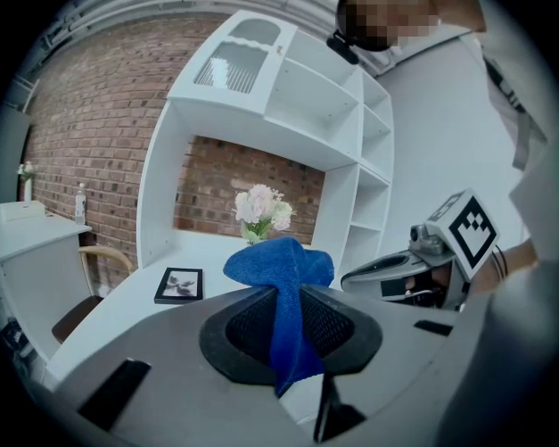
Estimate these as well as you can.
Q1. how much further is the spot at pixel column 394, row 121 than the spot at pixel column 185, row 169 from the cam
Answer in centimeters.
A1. 23 centimetres.

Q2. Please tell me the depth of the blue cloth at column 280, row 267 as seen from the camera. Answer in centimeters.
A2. 11 centimetres.

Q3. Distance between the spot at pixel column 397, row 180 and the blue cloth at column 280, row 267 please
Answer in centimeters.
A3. 120 centimetres.

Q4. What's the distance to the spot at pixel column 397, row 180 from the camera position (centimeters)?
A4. 81 centimetres.

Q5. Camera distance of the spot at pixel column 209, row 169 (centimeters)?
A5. 58 centimetres.

